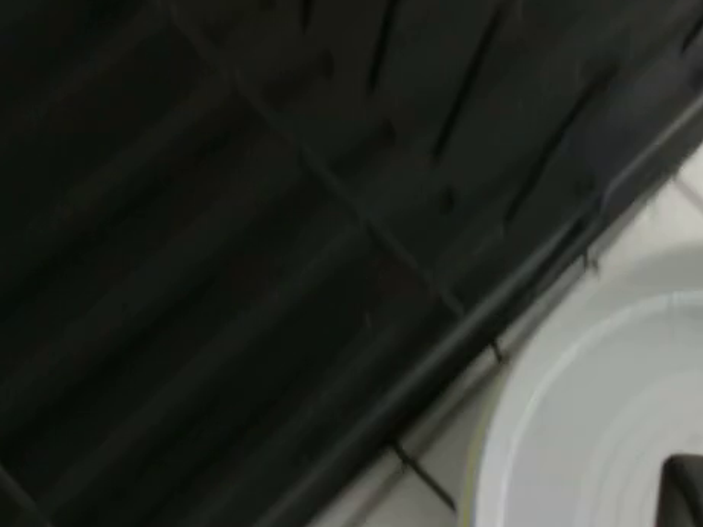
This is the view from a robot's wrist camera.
Calculate the distance from the plate at (589, 418) to the spot at pixel (176, 98).
=> 7.9 in.
How far back from the lens is the plate at (589, 418)?
=> 13.3 in.
What's the length of the vector from the spot at pixel (279, 239) to the spot at pixel (420, 344)?
=> 2.6 in.
How distant is the spot at pixel (371, 332) from the spot at pixel (188, 102)?
=> 4.6 in.
